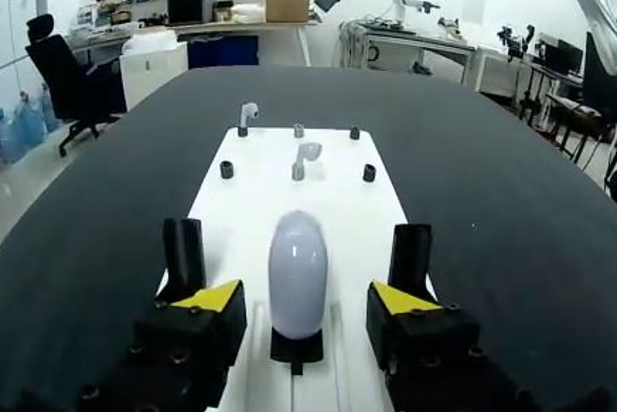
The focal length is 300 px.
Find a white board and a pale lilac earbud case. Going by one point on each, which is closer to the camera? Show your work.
White board: pixel (336, 194), depth ≈ 23.4 cm
Pale lilac earbud case: pixel (297, 271), depth ≈ 10.5 cm
Depths: 10.5 < 23.4
Closer to the camera: pale lilac earbud case
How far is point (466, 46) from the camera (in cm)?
205.7
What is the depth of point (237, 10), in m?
2.23
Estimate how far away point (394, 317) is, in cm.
8.3
